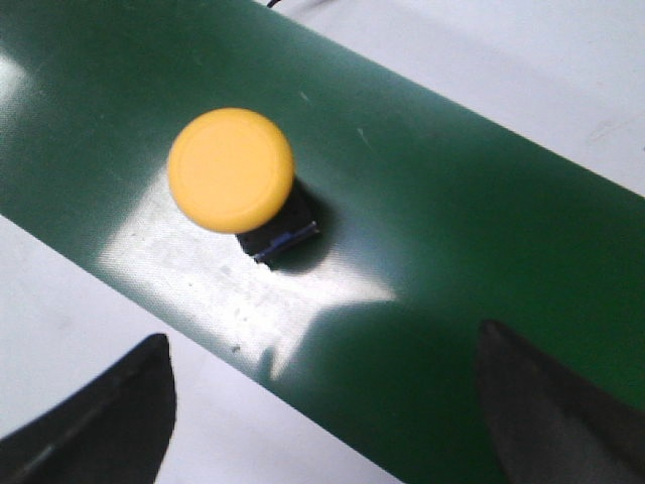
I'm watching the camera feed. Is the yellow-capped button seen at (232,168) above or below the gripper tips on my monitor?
Above

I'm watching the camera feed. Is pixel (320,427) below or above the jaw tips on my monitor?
Below

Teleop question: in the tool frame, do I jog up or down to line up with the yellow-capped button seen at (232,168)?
Up

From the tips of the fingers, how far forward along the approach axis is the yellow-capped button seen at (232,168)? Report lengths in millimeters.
About 49 mm

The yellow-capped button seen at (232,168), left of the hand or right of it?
Left

